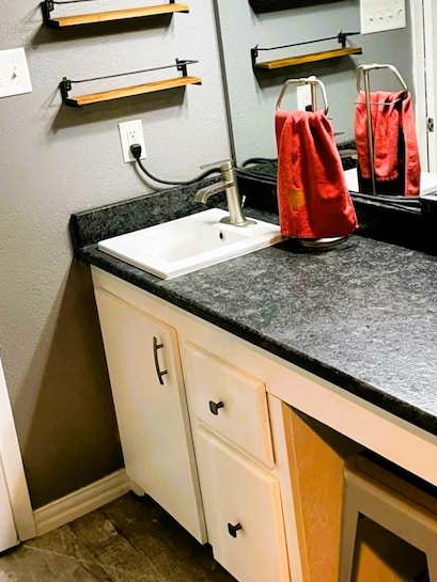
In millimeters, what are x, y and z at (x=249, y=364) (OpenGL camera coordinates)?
(64, -151, -1556)

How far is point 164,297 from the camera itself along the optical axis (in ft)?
5.72

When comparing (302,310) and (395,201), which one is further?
(395,201)

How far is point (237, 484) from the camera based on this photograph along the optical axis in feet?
5.63

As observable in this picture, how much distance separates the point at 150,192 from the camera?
2.22 metres

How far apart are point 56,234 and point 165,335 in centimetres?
50

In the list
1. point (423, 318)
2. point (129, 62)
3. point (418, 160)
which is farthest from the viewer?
point (129, 62)

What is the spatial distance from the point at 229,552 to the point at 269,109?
1.24 m

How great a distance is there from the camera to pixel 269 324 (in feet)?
4.86

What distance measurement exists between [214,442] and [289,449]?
0.28m

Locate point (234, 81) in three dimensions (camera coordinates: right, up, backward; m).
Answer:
(0.05, 0.63, -2.22)

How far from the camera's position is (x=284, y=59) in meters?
2.13

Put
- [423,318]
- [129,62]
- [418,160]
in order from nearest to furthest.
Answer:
[423,318] → [418,160] → [129,62]

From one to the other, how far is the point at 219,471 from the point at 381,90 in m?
0.99

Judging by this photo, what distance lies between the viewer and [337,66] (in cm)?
198

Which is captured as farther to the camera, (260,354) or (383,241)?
(383,241)

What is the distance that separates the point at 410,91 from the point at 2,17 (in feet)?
3.41

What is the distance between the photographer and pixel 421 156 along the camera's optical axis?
174 cm

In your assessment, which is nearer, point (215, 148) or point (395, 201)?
point (395, 201)

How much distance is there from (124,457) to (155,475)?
24 centimetres

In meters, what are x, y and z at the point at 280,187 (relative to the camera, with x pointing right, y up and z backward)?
(0.15, 0.26, -1.85)

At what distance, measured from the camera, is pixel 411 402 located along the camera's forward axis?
1.13 m

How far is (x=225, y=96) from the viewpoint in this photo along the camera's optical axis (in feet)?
7.38
